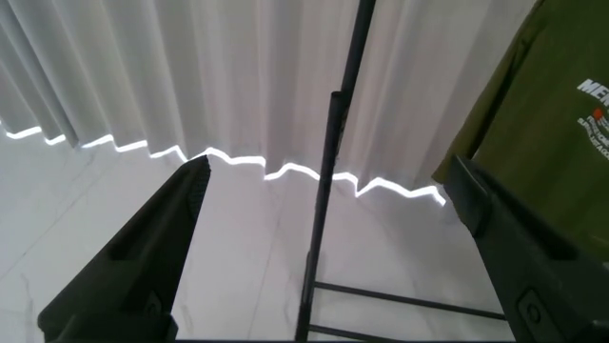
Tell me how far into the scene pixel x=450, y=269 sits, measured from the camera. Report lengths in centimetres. 113.1 cm.
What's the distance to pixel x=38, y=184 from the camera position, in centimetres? 124.7 cm.
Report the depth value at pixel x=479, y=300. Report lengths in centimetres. 104.8 cm.
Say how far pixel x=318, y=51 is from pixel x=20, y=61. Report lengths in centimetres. 115.4 cm.
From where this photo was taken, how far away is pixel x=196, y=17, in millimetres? 1041 mm.
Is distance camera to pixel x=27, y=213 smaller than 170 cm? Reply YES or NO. YES.
